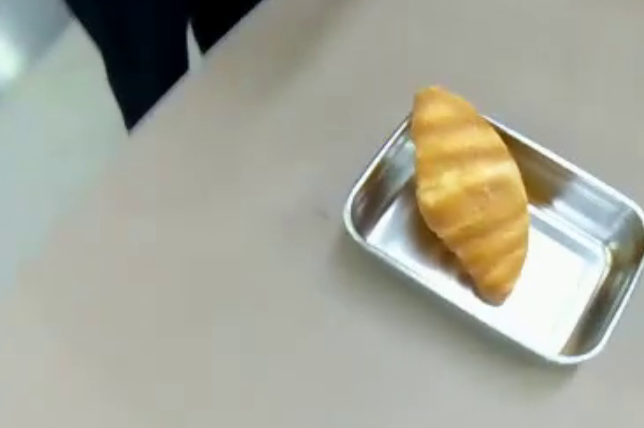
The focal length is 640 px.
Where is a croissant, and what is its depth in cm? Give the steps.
Position in the image: (469, 179)
Edges: (416, 97), (517, 275)
Size in pixels = √((517 − 416)² + (275 − 97)²) = 205 px
Actual size ≈ 13.5 cm
Distance from the camera = focal length × actual size / size in pixels = 640 × 13.5 / 205 = 42.1 cm
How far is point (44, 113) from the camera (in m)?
1.486
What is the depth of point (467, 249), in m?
0.406
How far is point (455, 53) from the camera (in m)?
0.500
